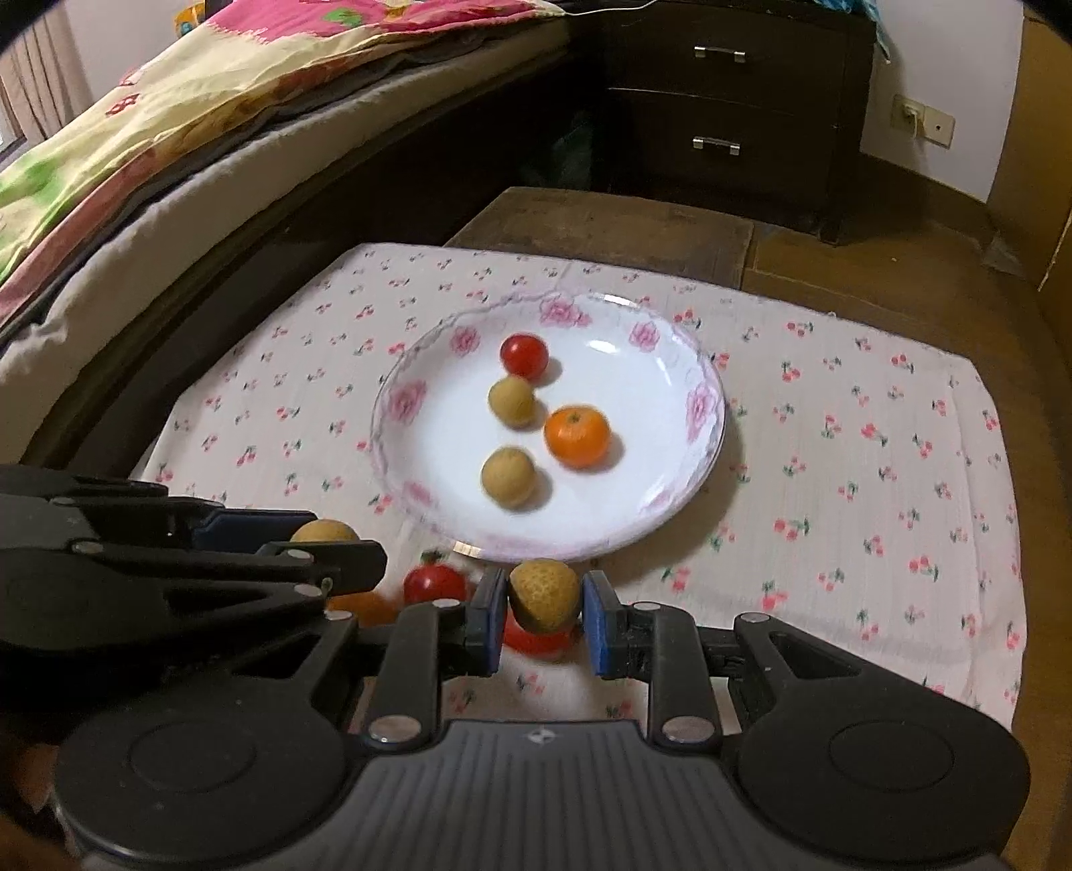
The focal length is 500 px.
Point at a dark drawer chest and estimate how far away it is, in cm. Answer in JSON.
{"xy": [727, 104], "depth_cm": 70.3}
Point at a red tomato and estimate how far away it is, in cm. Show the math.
Location: (522, 352)
Opposite edges: (500, 347), (547, 363)
Size in the image = sqrt((547 - 500)**2 + (363 - 347)**2) = 50 px
Real size ~ 2.9 cm
Distance from the camera = focal length * real size / size in the image = 500 * 2.9 / 50 = 29.0 cm
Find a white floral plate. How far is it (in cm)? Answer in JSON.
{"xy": [623, 361], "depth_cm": 29.9}
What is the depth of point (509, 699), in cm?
20.4
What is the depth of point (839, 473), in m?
0.245
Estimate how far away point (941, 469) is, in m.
0.232
